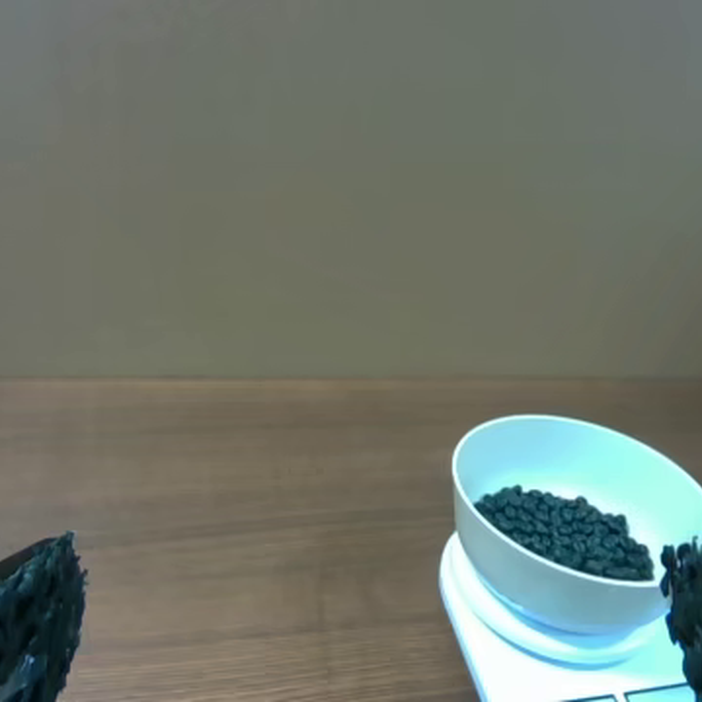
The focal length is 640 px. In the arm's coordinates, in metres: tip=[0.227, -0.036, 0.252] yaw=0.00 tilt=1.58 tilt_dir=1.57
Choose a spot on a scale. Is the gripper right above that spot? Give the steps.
Scale: pixel (535, 663)
Going straight down, the gripper lands: below the picture
Offset right in the picture ≈ 0.110 m
Offset up in the picture ≈ 0.183 m
Picture right, in the arm's axes = (cos(yaw), sin(yaw)) = (cos(0.00), sin(0.00)) = (1.000, 0.000)
Picture up, in the arm's axes = (-sin(yaw), cos(yaw)) = (0.000, 1.000)
Move = offset right × picture right + offset up × picture up = 0.110 × (1.000, 0.000) + 0.183 × (0.000, 1.000) = (0.110, 0.183) m
Goal = tip + move = (0.227, -0.036) + (0.110, 0.183) = (0.337, 0.147) m
Distance to move = √(0.110² + 0.183²) = 0.214 m
Lined up (within 0.02 m)? 0.214 ≥ 0.02, so no
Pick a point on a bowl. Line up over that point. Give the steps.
Bowl: pixel (566, 457)
Going straight down, the gripper lands: below the picture
Offset right in the picture ≈ 0.151 m
Offset up in the picture ≈ 0.325 m
Picture right, in the arm's axes = (cos(yaw), sin(yaw)) = (cos(0.00), sin(0.00)) = (1.000, 0.000)
Picture up, in the arm's axes = (-sin(yaw), cos(yaw)) = (0.000, 1.000)
Move = offset right × picture right + offset up × picture up = 0.151 × (1.000, 0.000) + 0.325 × (0.000, 1.000) = (0.151, 0.325) m
Goal = tip + move = (0.227, -0.036) + (0.151, 0.325) = (0.378, 0.289) m
Distance to move = √(0.151² + 0.325²) = 0.358 m
Lined up before moving (within 0.02 m)? 0.358 ≥ 0.02, so no
